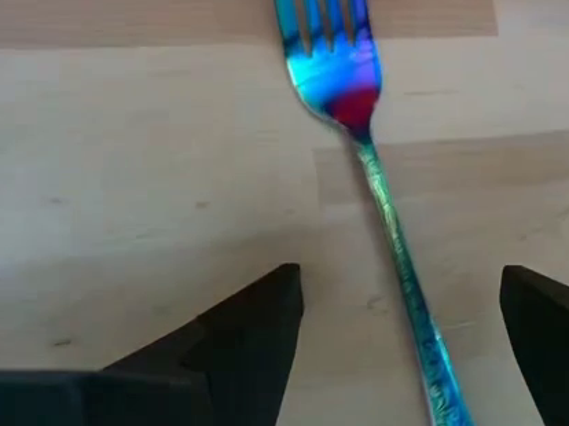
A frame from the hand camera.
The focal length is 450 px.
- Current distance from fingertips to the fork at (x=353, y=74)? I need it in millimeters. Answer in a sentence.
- The distance from the fingertips to the fork at (x=353, y=74) is 56 millimeters.
